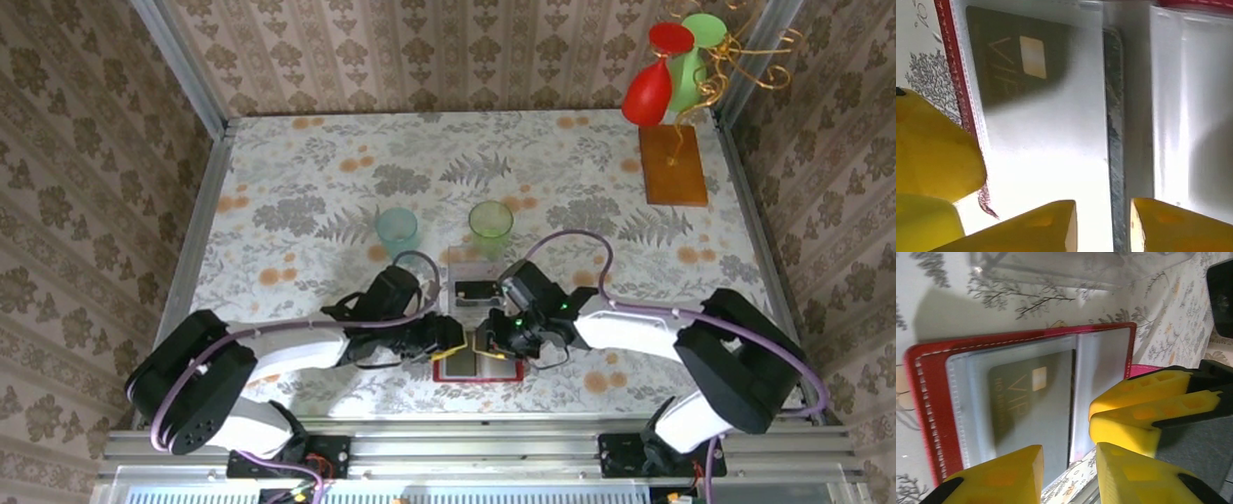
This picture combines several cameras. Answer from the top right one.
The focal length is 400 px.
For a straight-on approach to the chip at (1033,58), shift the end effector 1.9 cm left and 2.7 cm up.
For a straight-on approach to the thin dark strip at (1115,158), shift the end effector 0.3 cm right and 0.5 cm up.
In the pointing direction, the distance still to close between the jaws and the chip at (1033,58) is 3.2 cm.
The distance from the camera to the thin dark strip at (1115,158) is 10.6 cm.
